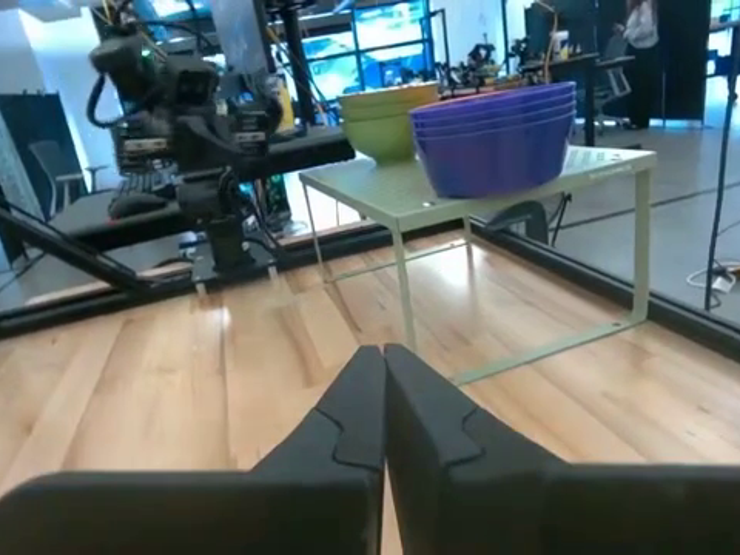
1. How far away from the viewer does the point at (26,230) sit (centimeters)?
65.0 centimeters
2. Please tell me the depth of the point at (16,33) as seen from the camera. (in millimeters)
4005 millimeters
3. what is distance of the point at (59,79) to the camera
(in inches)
166.3 inches
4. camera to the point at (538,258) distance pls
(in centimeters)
63.0 centimeters
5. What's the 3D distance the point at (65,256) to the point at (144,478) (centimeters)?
76.6 centimeters
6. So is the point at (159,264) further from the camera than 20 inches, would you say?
Yes
